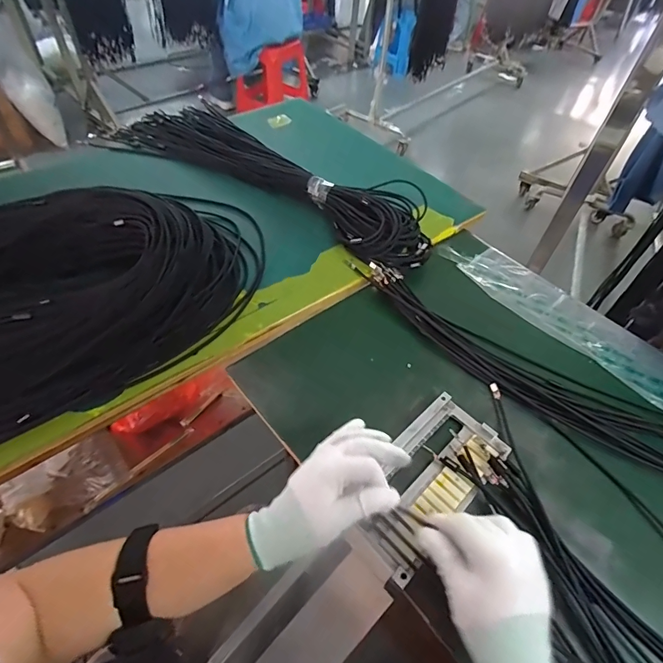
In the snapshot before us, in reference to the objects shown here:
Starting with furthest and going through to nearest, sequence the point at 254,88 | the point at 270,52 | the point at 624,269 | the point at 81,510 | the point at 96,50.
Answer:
the point at 254,88
the point at 270,52
the point at 96,50
the point at 624,269
the point at 81,510

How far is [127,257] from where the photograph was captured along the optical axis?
584mm

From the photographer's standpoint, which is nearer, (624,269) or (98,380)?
(98,380)

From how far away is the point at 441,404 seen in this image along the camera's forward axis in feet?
1.62

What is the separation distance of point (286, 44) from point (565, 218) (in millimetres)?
2182

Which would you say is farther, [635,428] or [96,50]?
[96,50]

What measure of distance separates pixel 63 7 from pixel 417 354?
265.6 centimetres

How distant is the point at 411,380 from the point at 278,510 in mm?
252

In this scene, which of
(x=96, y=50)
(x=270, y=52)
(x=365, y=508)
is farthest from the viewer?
(x=270, y=52)

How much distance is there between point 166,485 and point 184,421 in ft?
0.41

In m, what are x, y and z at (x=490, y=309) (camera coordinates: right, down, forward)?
(0.255, -0.035, 0.655)

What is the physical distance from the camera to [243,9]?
2300mm

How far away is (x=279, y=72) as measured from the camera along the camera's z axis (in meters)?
2.38

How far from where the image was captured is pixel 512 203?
216.2cm

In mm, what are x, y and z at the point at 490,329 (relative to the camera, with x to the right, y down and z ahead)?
(258, -4, 660)

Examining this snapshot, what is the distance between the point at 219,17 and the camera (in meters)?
2.31

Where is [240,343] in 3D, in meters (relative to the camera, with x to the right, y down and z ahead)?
(-0.120, 0.016, 0.538)

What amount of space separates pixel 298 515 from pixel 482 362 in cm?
32.6

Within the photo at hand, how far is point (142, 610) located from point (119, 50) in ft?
8.67

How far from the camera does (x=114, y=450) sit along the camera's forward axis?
786mm

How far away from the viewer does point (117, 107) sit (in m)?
2.31

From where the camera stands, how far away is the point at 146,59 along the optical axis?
91.58 inches

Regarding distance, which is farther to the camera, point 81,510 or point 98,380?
point 81,510
